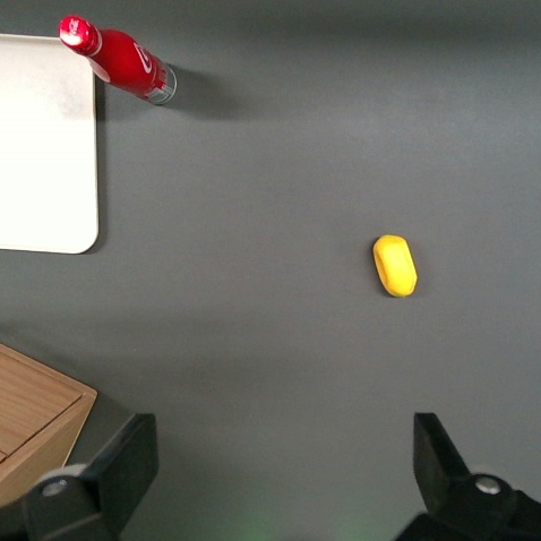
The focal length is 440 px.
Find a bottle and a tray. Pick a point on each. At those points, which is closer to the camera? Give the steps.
Bottle: at (119, 62), depth ≈ 42.0 cm
Tray: at (8, 159), depth ≈ 56.4 cm
Compare the depths: 42.0 < 56.4
Closer to the camera: bottle
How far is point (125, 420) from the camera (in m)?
0.632
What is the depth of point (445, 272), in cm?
58.7
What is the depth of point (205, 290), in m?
0.594
